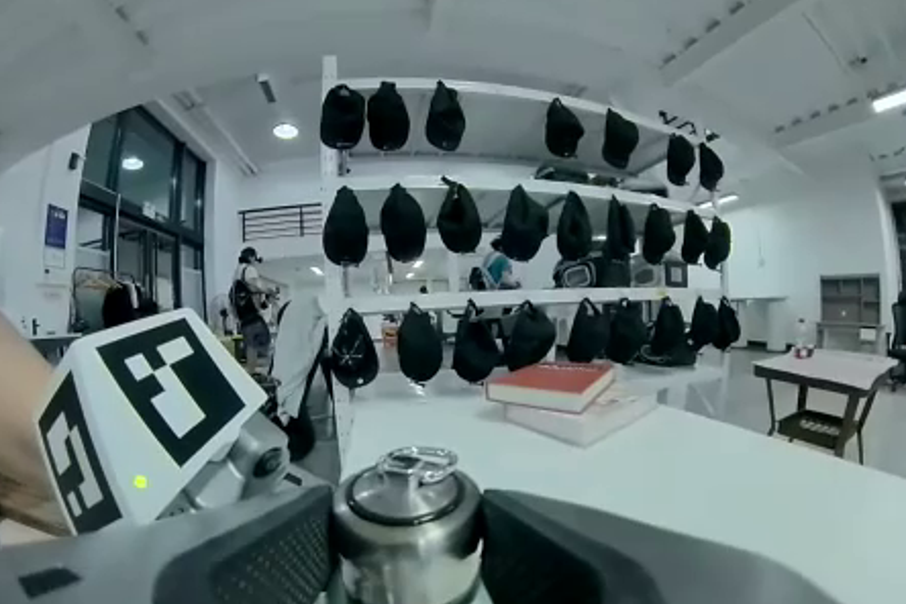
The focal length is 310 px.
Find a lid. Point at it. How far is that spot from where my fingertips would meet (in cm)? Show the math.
Where the fingertips would meet: pixel (391, 481), depth ~ 10.7 cm
Lid: pixel (413, 486), depth ~ 10.0 cm
Ahead = object depth - fingertip depth = 10.0 - 10.7 = -0.7 cm
Right of the fingertips ~ 0.8 cm
Down from the fingertips ~ -0.2 cm
Total distance = sqrt(ahead**2 + right**2 + down**2) = sqrt((-0.7)**2 + 0.8**2 + (-0.2)**2) = 1.1 cm
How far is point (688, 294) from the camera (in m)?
1.160
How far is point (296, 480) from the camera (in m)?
0.165
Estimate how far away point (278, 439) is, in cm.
13.4
